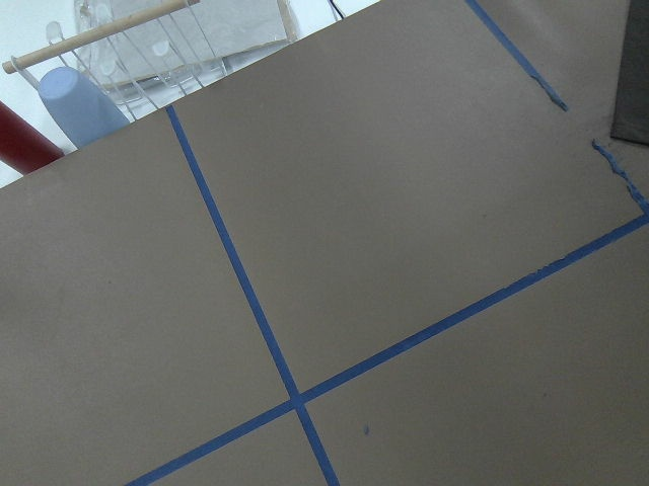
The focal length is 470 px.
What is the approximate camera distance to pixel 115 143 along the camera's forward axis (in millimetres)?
593

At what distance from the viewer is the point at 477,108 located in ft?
1.779

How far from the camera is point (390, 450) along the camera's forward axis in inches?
17.10

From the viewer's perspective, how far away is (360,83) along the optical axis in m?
0.575

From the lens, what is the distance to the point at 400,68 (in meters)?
0.575

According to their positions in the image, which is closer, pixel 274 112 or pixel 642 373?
pixel 642 373

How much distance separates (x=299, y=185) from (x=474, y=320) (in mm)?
238

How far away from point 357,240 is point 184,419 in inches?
9.97

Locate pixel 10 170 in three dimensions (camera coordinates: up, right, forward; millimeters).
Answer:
(107, -446, 667)

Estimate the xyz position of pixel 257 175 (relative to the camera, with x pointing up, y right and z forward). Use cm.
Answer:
(8.2, -7.9, 55.1)

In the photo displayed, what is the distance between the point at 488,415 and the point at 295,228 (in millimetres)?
269

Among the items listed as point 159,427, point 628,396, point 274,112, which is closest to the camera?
point 628,396

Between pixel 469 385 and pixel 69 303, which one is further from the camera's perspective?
pixel 69 303

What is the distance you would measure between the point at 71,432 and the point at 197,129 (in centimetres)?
36.6

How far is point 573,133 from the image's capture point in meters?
0.516

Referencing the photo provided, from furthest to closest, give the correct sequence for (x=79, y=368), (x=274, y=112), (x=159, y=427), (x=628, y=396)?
(x=274, y=112) → (x=79, y=368) → (x=159, y=427) → (x=628, y=396)

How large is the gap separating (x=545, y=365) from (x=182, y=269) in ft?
1.257

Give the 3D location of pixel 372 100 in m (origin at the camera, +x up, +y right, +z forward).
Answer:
(0.174, 0.057, 0.565)

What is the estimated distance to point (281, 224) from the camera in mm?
526

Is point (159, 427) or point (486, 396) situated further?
point (159, 427)

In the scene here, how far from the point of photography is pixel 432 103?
1.814ft

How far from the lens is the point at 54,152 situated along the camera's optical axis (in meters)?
0.644

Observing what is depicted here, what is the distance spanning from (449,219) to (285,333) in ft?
0.691
